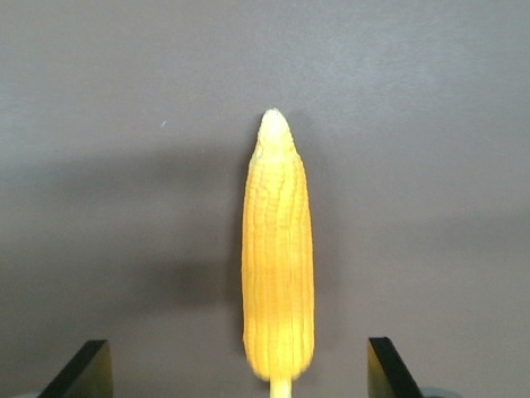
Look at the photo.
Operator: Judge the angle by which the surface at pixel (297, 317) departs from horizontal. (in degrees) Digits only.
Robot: 29
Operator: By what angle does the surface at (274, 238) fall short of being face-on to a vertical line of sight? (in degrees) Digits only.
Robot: 5
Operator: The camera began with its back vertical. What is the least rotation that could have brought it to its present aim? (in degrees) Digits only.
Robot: 79
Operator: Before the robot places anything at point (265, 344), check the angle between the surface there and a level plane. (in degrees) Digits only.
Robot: 17
